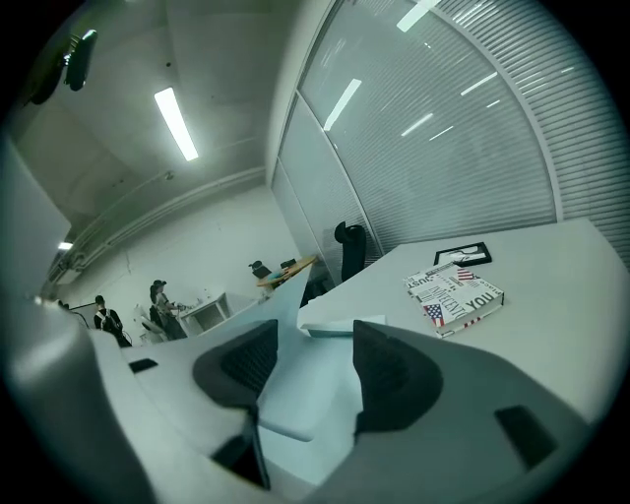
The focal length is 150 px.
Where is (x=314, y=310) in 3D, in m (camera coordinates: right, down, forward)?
(0.003, 0.254, 0.596)

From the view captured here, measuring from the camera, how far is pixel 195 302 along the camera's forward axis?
2.51m

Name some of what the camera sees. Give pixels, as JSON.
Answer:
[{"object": "folder", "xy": [305, 395]}]

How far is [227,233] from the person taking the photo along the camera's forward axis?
111.11 inches

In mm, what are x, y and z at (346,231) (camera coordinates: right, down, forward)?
(231, -129, 1047)

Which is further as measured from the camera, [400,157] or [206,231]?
[206,231]

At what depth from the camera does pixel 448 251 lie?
0.48 meters

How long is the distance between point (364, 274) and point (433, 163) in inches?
25.71

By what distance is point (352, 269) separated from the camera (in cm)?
110.0

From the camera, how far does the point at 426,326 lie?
0.870 feet

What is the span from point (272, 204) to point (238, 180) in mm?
852

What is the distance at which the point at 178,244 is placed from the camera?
246.5 cm

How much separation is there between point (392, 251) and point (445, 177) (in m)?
0.51

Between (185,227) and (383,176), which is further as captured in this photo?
(185,227)

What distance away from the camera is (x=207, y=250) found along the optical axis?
8.761 feet

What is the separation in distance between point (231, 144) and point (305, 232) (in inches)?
79.60

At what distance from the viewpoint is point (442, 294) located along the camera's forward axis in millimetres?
279

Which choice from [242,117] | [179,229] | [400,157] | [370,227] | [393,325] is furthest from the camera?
[179,229]
